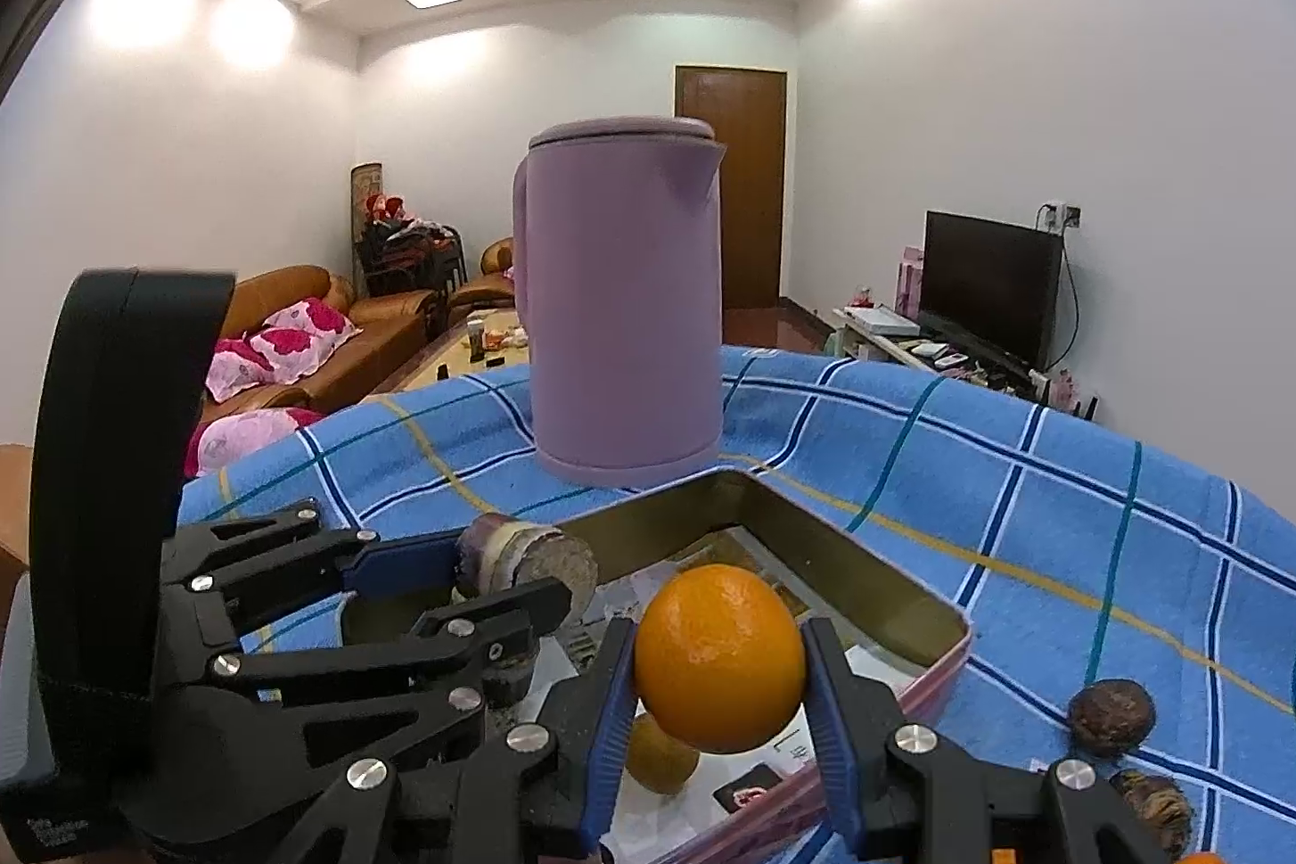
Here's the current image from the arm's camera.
After a pan to centre the blue checked cloth at [1088, 553] that stops halfway, on which side of centre does the blue checked cloth at [1088, 553] remain, right or left? right
Which direction of camera yaw, left or right, would bring the blue checked cloth at [1088, 553] closer to the middle of the image? right
